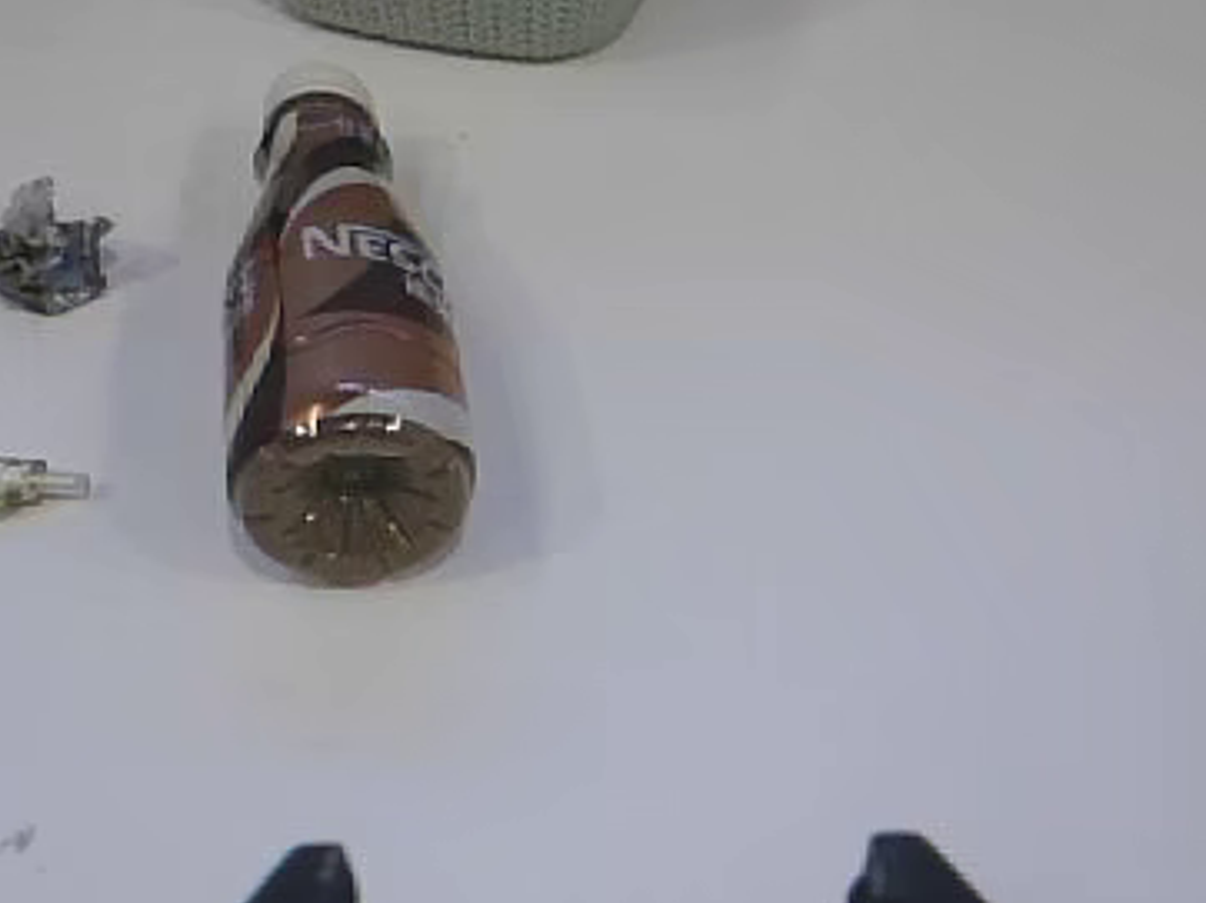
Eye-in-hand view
estimated width of the coffee bottle:
53mm
